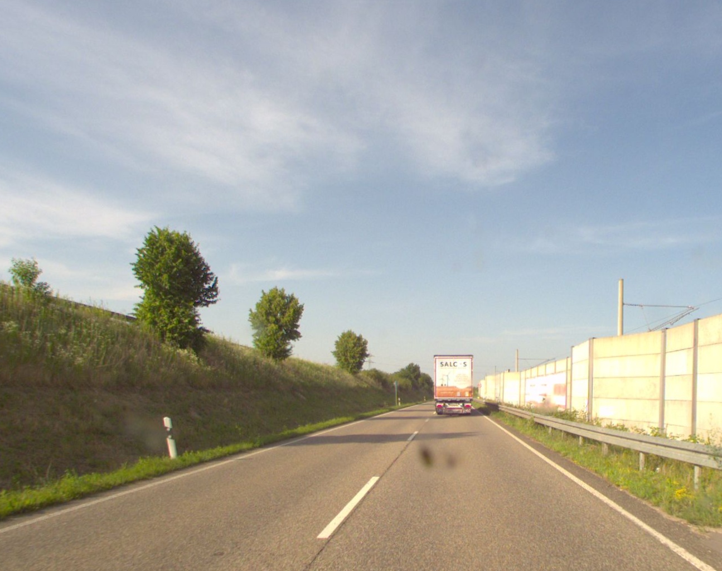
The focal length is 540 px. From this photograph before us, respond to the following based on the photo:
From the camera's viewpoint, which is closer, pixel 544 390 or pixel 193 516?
pixel 193 516

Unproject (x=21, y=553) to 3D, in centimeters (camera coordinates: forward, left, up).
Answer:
(511, 307, -244)

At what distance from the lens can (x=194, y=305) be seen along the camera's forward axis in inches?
1146

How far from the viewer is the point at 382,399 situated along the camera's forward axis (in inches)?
2686

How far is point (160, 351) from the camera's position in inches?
980

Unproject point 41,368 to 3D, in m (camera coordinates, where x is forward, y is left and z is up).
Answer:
(15.90, 8.45, -2.33)

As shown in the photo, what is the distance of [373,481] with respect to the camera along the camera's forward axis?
8.82 m

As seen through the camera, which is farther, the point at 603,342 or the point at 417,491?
the point at 603,342

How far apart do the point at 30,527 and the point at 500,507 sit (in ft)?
17.8

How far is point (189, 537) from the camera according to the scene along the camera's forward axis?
5.47m

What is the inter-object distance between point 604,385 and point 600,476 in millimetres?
18027

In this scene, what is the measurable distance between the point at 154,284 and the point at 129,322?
2752mm

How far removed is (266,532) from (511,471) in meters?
5.64

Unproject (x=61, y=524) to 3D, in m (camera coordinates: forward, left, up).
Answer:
(6.23, 3.30, -2.66)

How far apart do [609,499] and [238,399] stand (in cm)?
2076

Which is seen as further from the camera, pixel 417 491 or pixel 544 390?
pixel 544 390

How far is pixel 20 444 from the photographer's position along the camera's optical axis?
471 inches

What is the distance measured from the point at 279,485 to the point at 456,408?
28.0m

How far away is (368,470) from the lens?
401 inches

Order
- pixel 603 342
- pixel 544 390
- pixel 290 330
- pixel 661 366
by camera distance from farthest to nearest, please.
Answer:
pixel 544 390 > pixel 290 330 > pixel 603 342 > pixel 661 366

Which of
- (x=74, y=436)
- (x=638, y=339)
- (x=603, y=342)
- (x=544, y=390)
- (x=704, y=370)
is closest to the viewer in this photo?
(x=74, y=436)

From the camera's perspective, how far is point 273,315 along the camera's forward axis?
4350 cm

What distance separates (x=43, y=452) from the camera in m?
12.0
